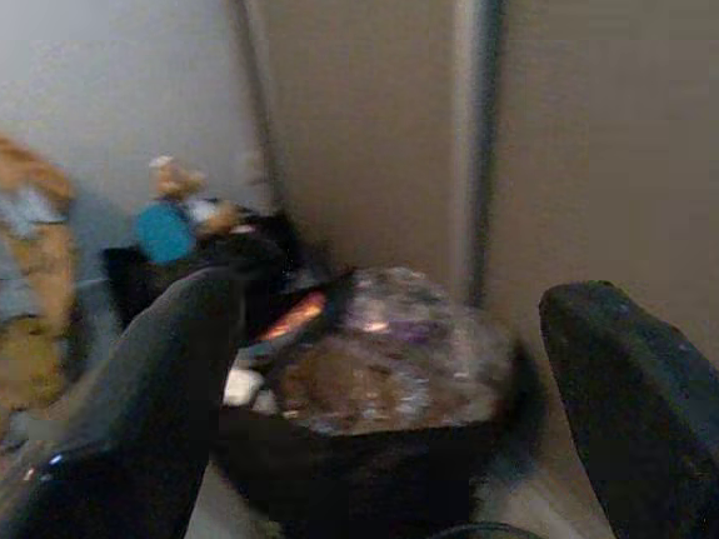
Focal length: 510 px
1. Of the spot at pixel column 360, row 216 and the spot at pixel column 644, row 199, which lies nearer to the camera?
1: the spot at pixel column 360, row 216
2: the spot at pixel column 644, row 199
2: the spot at pixel column 644, row 199
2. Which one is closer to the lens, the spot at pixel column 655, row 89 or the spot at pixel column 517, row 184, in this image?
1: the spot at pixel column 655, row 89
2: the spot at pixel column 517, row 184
1: the spot at pixel column 655, row 89
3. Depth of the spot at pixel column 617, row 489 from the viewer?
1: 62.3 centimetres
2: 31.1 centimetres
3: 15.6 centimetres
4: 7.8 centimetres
4: 7.8 centimetres
